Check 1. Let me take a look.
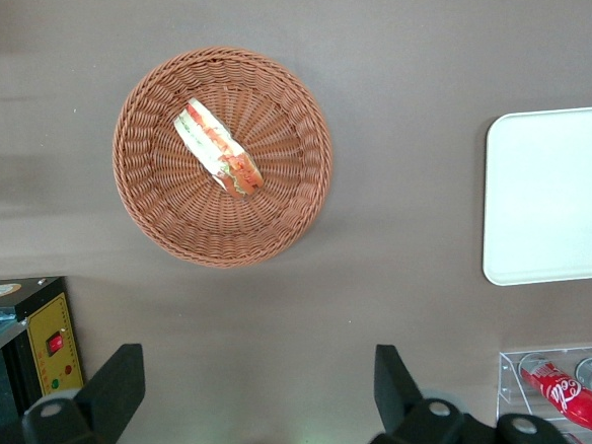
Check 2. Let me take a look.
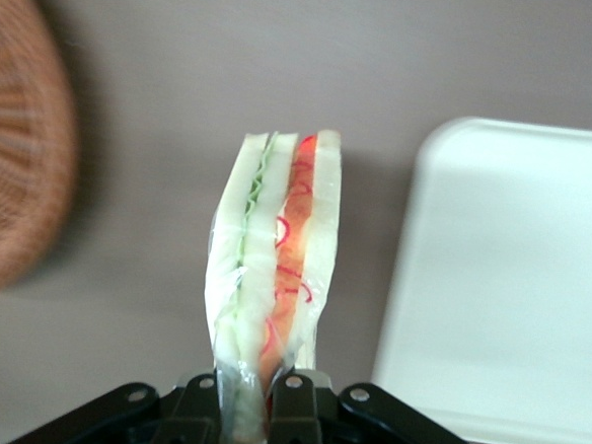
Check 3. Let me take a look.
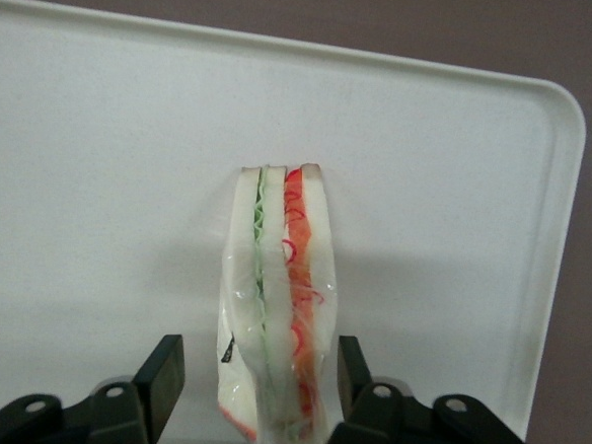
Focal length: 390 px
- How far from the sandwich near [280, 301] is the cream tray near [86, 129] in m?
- 0.148 m
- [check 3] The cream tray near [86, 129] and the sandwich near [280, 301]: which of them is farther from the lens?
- the cream tray
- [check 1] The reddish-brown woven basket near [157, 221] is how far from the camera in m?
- 0.556 m
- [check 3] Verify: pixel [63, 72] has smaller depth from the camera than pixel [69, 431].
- no
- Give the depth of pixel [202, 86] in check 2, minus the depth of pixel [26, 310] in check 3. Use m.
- 0.055 m
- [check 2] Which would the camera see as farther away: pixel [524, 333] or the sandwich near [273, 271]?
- pixel [524, 333]
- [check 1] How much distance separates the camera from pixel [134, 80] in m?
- 0.553 m
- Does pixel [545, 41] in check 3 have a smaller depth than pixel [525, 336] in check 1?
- yes
